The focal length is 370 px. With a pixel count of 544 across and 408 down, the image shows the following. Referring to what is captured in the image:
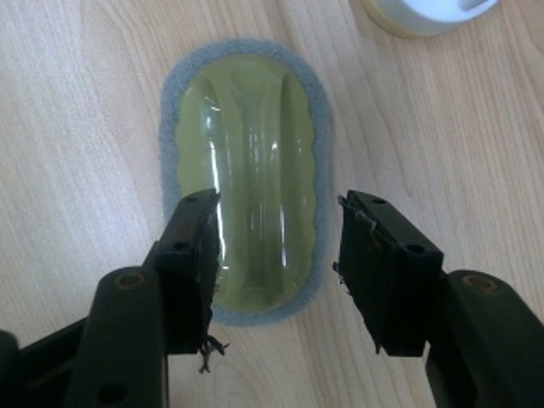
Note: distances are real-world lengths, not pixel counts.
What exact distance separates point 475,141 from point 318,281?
11.6 cm

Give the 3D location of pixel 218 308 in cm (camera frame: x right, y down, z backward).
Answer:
(-2.6, 5.1, -17.9)

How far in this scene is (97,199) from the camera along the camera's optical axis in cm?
18.4

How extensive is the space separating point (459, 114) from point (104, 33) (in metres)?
0.19

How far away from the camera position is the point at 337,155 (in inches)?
7.86

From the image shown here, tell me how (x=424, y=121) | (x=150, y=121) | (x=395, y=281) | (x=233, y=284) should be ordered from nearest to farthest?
(x=395, y=281) → (x=233, y=284) → (x=150, y=121) → (x=424, y=121)

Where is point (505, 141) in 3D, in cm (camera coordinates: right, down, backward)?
(12.8, -3.4, -21.3)

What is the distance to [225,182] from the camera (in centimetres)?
15.3

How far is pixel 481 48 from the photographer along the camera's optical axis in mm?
202

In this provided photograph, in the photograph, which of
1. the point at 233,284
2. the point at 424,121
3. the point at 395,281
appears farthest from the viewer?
the point at 424,121

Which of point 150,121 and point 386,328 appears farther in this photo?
point 150,121

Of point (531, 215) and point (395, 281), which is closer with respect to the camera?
point (395, 281)

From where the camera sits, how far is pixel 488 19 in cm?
20.0

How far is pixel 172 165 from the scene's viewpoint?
16.7cm

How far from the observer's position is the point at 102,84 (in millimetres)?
176

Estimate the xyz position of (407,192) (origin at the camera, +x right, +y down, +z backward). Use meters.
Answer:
(0.074, -0.006, -0.209)

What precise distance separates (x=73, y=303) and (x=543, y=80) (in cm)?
28.1

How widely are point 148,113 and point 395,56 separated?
13.0 centimetres

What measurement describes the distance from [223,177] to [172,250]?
81 millimetres

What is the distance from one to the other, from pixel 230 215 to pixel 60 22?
0.12 metres

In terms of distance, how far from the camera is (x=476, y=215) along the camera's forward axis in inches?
8.56

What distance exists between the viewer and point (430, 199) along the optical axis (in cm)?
21.2

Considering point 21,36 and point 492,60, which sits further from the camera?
point 492,60
